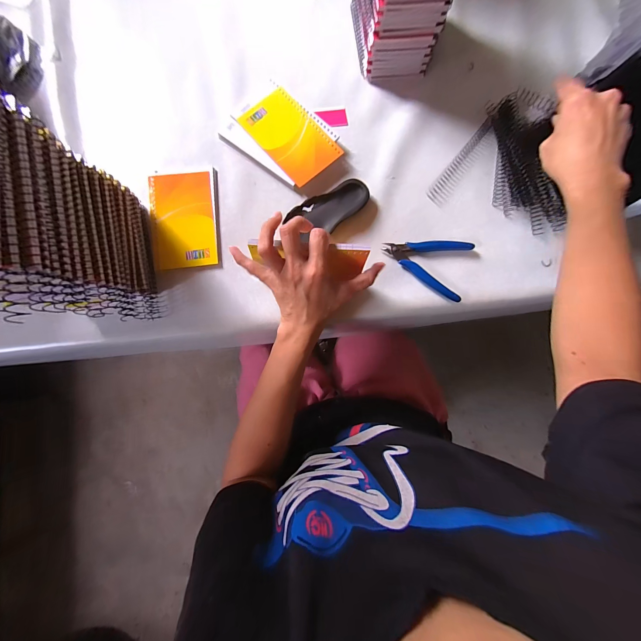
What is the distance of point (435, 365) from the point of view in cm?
120.4

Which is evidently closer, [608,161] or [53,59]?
[608,161]

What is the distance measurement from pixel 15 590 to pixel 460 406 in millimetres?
1677

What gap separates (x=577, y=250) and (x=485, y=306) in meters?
0.11

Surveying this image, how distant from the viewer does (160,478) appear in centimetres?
104.9

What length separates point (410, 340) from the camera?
1.633 feet

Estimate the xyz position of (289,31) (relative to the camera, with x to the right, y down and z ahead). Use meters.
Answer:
(-0.045, -0.419, 0.406)

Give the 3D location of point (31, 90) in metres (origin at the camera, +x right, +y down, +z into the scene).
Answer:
(-0.390, -0.311, 0.377)

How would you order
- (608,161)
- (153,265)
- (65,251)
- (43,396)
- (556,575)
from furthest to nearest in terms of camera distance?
1. (43,396)
2. (153,265)
3. (608,161)
4. (65,251)
5. (556,575)

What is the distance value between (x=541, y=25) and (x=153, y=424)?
148.7 centimetres

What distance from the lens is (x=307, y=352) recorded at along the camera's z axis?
1.068 ft

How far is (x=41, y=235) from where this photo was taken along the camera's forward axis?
0.20 metres

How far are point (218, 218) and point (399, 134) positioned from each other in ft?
0.94

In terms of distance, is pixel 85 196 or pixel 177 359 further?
pixel 177 359

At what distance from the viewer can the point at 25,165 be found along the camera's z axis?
201 millimetres

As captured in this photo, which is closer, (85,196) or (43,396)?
(85,196)

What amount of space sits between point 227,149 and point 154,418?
1.09 meters

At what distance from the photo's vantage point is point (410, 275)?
0.38m

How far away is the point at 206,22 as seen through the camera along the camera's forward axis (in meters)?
0.41

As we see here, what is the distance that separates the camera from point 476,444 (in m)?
1.15

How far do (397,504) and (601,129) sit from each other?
39.1 centimetres

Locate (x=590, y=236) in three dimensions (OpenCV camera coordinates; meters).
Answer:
(0.261, -0.081, 0.270)

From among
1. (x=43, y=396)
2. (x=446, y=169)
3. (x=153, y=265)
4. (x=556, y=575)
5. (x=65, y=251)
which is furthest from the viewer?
(x=43, y=396)
